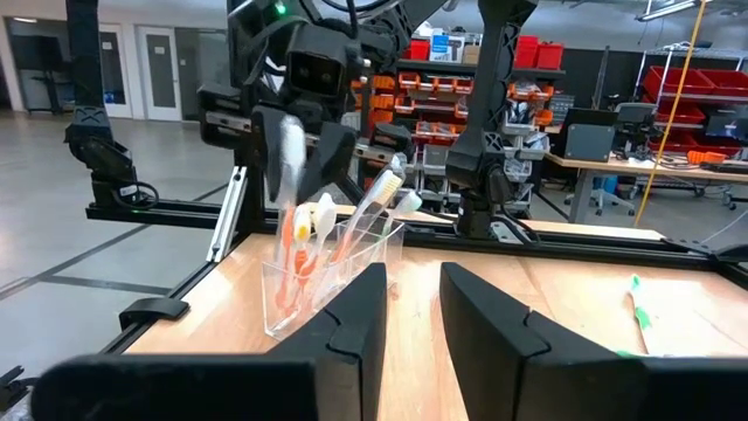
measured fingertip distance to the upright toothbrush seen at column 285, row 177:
19 cm
